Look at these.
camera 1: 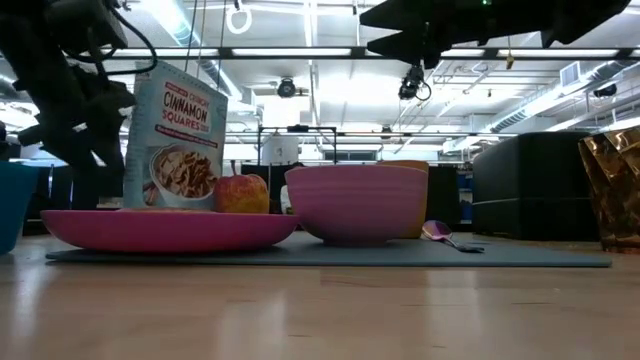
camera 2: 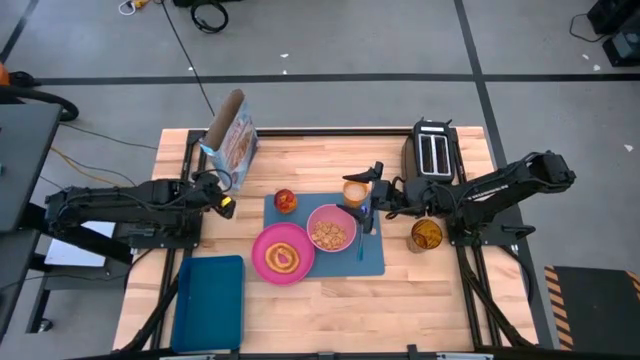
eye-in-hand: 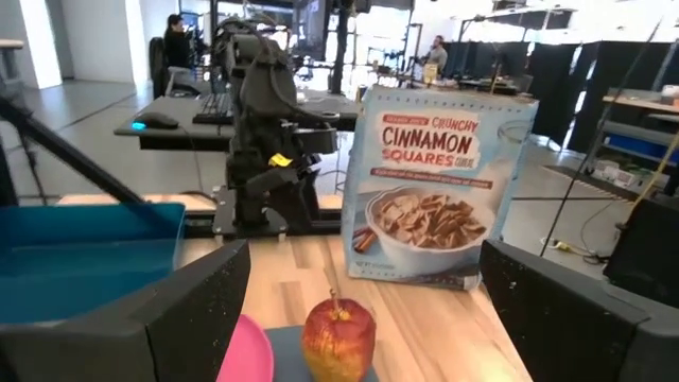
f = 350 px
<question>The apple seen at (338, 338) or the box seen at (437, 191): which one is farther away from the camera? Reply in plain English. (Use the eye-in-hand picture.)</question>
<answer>The box.</answer>
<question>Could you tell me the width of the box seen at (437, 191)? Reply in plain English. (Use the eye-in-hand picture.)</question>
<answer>Just about 21.6 centimeters.</answer>
